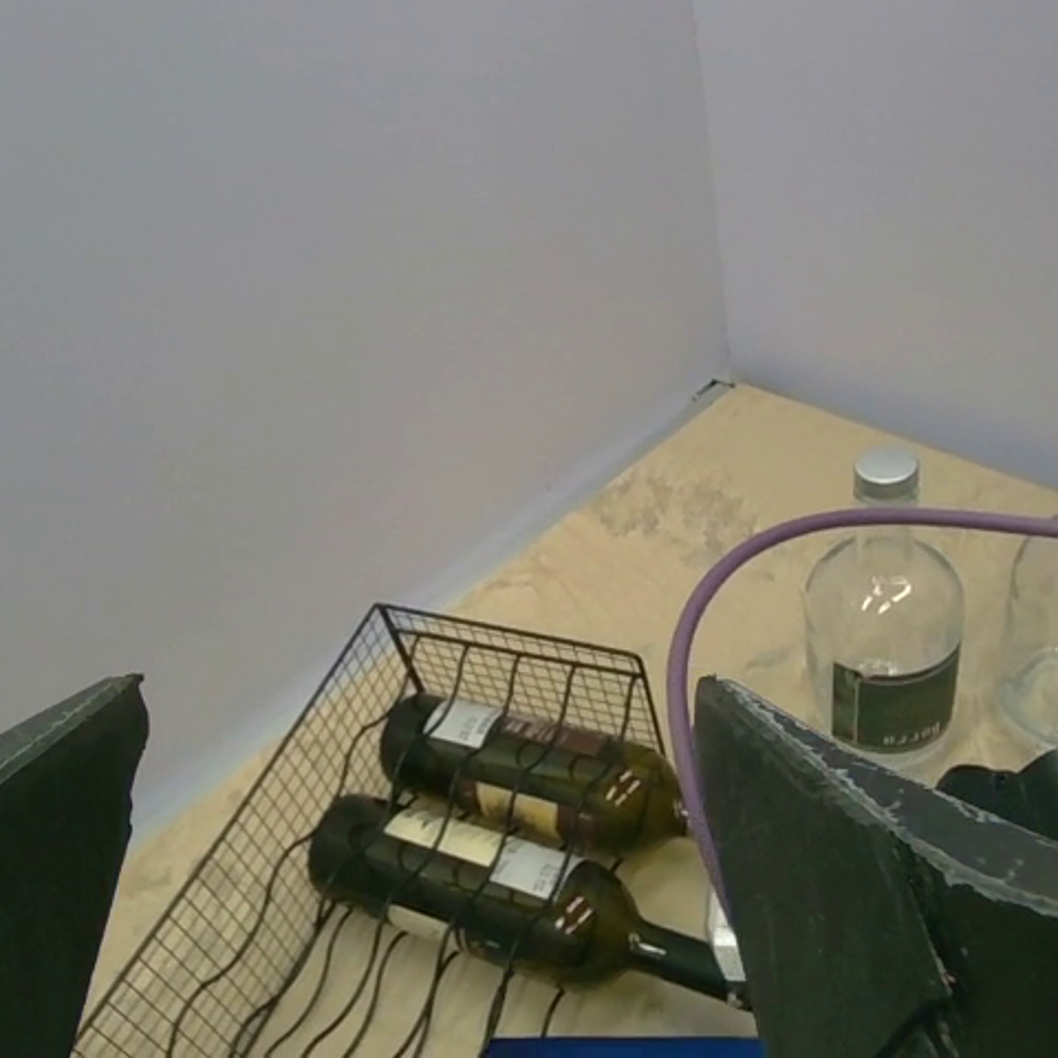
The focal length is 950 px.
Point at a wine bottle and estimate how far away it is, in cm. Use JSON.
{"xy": [534, 909], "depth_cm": 54.4}
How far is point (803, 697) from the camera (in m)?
0.70
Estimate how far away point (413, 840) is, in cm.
59.7
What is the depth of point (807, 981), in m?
0.10
